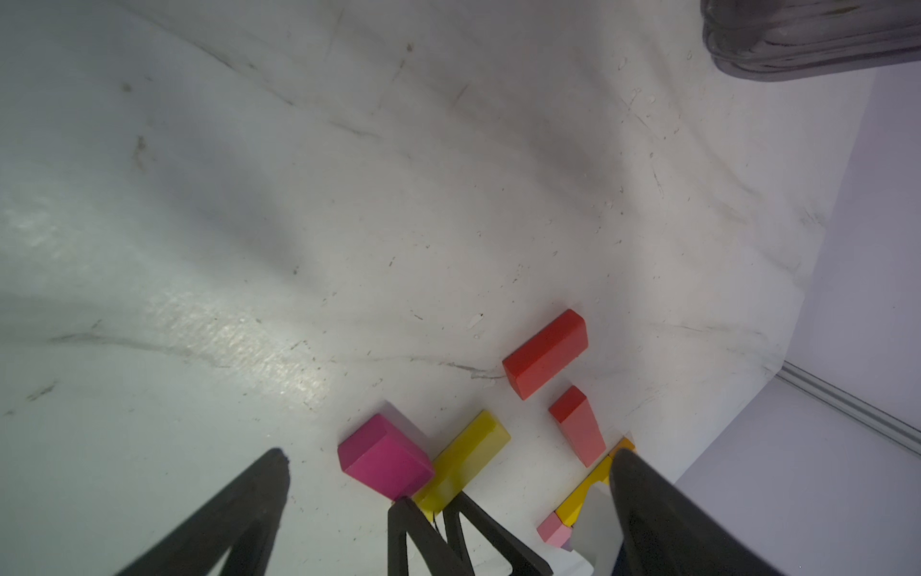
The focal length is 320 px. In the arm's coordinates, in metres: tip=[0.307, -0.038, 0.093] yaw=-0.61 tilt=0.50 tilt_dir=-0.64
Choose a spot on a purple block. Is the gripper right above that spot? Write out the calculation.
Purple block: at (382, 459)
Spot straight below the gripper: (376, 326)
Error right in the picture ≈ -0.009 m
Error up in the picture ≈ -0.071 m
Picture right, in the arm's axes = (cos(yaw), sin(yaw)) = (cos(-0.61), sin(-0.61)) = (0.820, -0.573)
Picture up, in the arm's axes = (-sin(yaw), cos(yaw)) = (0.573, 0.820)
Move = error right * picture right + error up * picture up = -0.009 * (0.820, -0.573) + (-0.071) * (0.573, 0.820) = (-0.048, -0.053) m
New position = tip + move = (0.307, -0.038) + (-0.048, -0.053) = (0.259, -0.091) m
Length of the move = sqrt((-0.048)^2 + (-0.053)^2) = 0.072 m
Lined up (within 0.02 m)? 0.072 >= 0.02, so no
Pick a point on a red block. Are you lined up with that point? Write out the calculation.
Red block: at (535, 363)
Spot straight below the gripper: (376, 326)
Error right in the picture ≈ 0.095 m
Error up in the picture ≈ -0.050 m
Picture right, in the arm's axes = (cos(yaw), sin(yaw)) = (cos(-0.61), sin(-0.61)) = (0.820, -0.573)
Picture up, in the arm's axes = (-sin(yaw), cos(yaw)) = (0.573, 0.820)
Move = error right * picture right + error up * picture up = 0.095 * (0.820, -0.573) + (-0.050) * (0.573, 0.820) = (0.049, -0.095) m
New position = tip + move = (0.307, -0.038) + (0.049, -0.095) = (0.356, -0.133) m
Length of the move = sqrt(0.049^2 + (-0.095)^2) = 0.107 m
Lined up (within 0.02 m)? 0.107 >= 0.02, so no
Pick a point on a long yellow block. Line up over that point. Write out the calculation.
Long yellow block: at (571, 502)
Spot straight below the gripper: (376, 326)
Error right in the picture ≈ 0.201 m
Error up in the picture ≈ -0.306 m
Picture right, in the arm's axes = (cos(yaw), sin(yaw)) = (cos(-0.61), sin(-0.61)) = (0.820, -0.573)
Picture up, in the arm's axes = (-sin(yaw), cos(yaw)) = (0.573, 0.820)
Move = error right * picture right + error up * picture up = 0.201 * (0.820, -0.573) + (-0.306) * (0.573, 0.820) = (-0.011, -0.366) m
New position = tip + move = (0.307, -0.038) + (-0.011, -0.366) = (0.296, -0.404) m
Length of the move = sqrt((-0.011)^2 + (-0.366)^2) = 0.366 m
Lined up before moving (within 0.02 m)? 0.366 >= 0.02, so no
